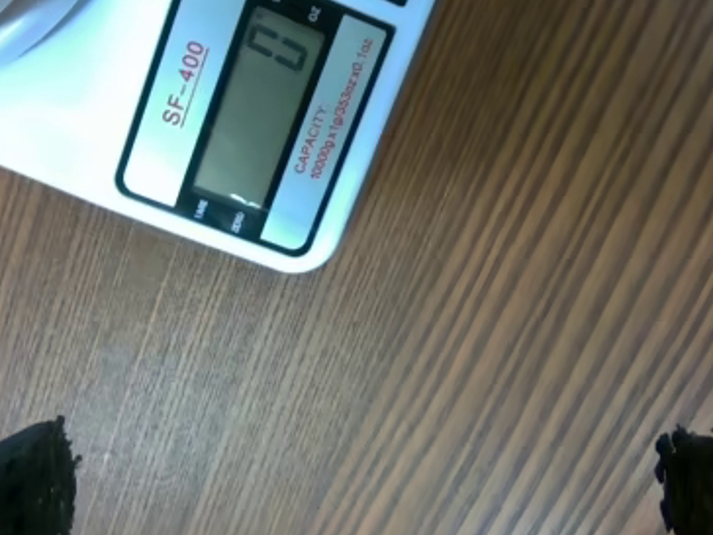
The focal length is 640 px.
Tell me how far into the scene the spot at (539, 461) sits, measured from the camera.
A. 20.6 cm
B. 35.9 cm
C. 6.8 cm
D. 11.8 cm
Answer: A
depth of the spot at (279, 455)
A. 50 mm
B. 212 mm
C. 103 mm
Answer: B
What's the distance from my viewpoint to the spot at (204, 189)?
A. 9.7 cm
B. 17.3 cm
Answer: B
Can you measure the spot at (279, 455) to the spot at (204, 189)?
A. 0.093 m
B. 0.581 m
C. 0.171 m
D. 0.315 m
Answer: A
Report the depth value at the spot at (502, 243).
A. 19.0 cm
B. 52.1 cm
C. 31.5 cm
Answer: A
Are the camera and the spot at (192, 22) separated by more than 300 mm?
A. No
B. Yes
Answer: A
